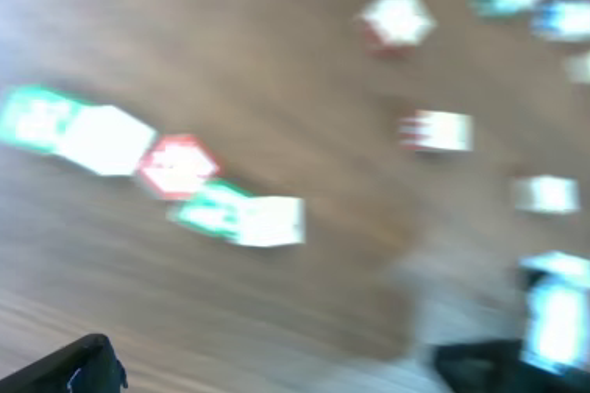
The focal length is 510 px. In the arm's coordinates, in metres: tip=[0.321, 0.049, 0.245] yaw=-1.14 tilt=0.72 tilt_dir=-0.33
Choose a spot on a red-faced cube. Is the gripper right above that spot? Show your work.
Red-faced cube: pixel (180, 166)
Where the gripper would land: (148, 249)
Error right in the image ~ 0.011 m
Error up in the image ~ 0.051 m
Image right, in the arm's axes = (cos(yaw), sin(yaw)) = (cos(-1.14), sin(-1.14)) = (0.418, -0.909)
Image up, in the arm's axes = (-sin(yaw), cos(yaw)) = (0.909, 0.418)
Move = error right * image right + error up * image up = 0.011 * (0.418, -0.909) + 0.051 * (0.909, 0.418) = (0.051, 0.011) m
New position = tip + move = (0.321, 0.049) + (0.051, 0.011) = (0.372, 0.060) m
Distance to move = sqrt(0.051**2 + 0.011**2) = 0.052 m
Lined up (within 0.02 m)? 0.052 >= 0.02, so no
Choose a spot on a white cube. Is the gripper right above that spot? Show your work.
White cube: pixel (547, 195)
Where the gripper would land: (148, 249)
Error right in the image ~ 0.342 m
Error up in the image ~ 0.040 m
Image right, in the arm's axes = (cos(yaw), sin(yaw)) = (cos(-1.14), sin(-1.14)) = (0.418, -0.909)
Image up, in the arm's axes = (-sin(yaw), cos(yaw)) = (0.909, 0.418)
Move = error right * image right + error up * image up = 0.342 * (0.418, -0.909) + 0.040 * (0.909, 0.418) = (0.179, -0.294) m
New position = tip + move = (0.321, 0.049) + (0.179, -0.294) = (0.500, -0.245) m
Distance to move = sqrt(0.179**2 + (-0.294)**2) = 0.344 m
Lined up (within 0.02 m)? 0.344 >= 0.02, so no
